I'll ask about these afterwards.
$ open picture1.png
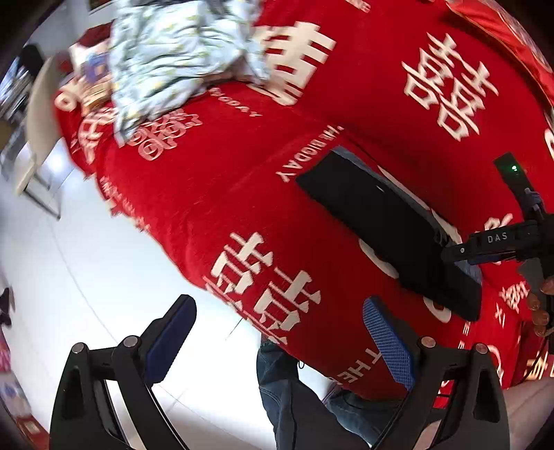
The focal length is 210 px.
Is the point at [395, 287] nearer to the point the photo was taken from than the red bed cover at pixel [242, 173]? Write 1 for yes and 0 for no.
1
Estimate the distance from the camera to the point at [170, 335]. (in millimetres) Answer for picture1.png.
85 mm.
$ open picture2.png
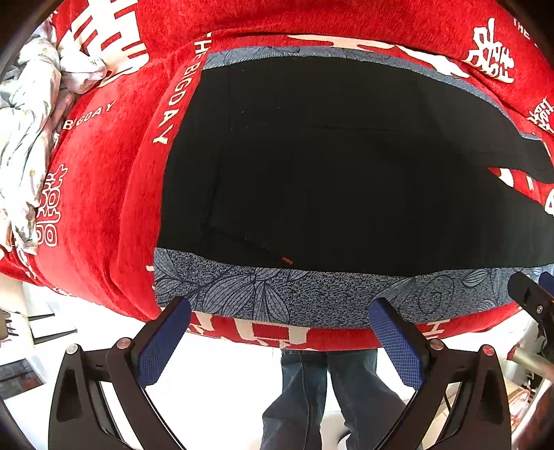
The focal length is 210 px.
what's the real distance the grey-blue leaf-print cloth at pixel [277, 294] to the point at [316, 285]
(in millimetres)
35 mm.
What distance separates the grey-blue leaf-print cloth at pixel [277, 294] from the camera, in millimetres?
181 mm.
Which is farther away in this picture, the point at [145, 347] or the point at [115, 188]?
The point at [115, 188].
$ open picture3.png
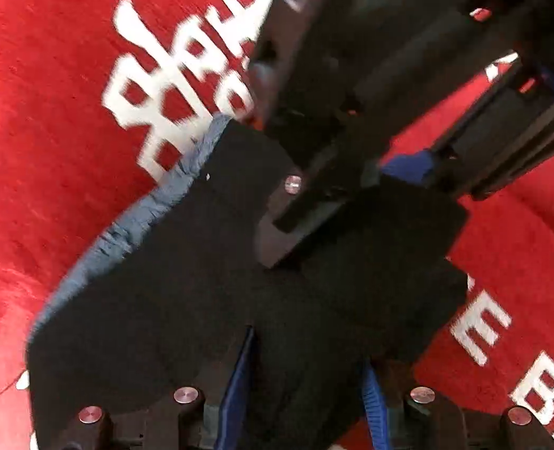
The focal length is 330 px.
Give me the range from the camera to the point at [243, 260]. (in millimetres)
146 mm.
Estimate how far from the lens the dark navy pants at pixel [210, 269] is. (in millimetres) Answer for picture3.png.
146 mm.
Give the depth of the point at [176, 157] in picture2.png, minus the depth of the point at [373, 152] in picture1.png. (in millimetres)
-304 mm.
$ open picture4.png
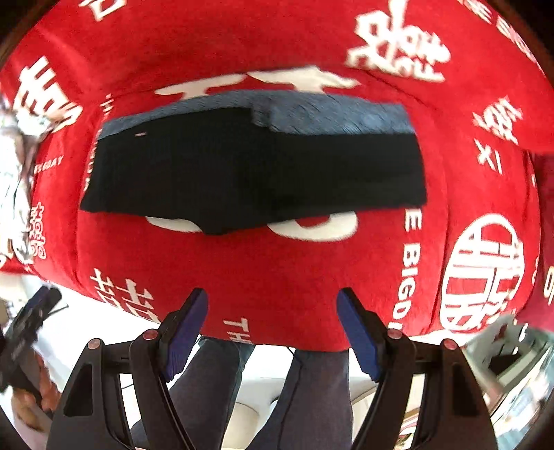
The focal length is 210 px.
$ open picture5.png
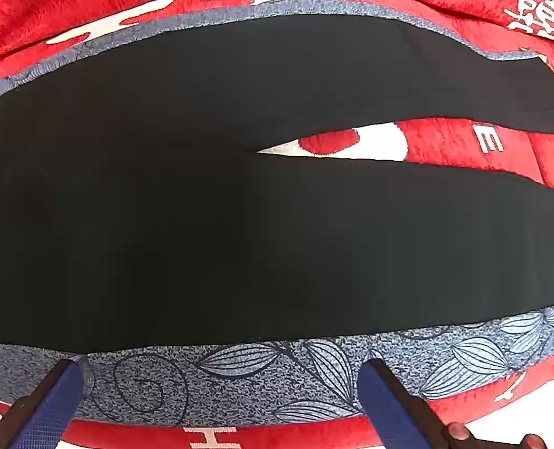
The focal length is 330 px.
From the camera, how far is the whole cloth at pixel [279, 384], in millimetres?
180 mm.
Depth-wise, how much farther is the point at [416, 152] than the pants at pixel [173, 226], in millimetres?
34 mm.
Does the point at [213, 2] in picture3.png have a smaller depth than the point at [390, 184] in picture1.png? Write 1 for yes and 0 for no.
1
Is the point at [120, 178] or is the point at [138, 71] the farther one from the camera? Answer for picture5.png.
The point at [138, 71].
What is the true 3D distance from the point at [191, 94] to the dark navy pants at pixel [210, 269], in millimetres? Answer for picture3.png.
168 mm.
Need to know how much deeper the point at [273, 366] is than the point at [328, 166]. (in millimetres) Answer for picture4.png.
556 mm.
